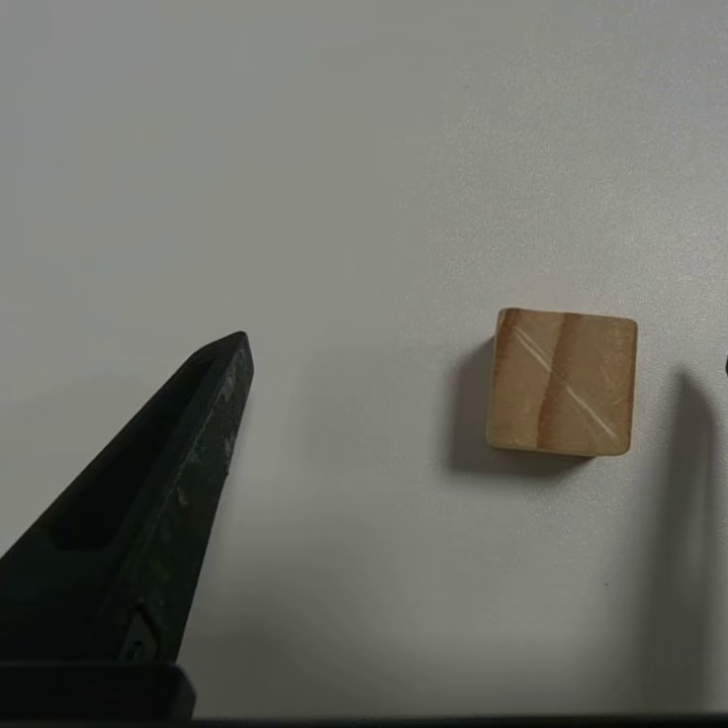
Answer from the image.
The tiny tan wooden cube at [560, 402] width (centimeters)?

Just about 2.5 centimeters.

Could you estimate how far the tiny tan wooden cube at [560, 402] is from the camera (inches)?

4.5 inches.

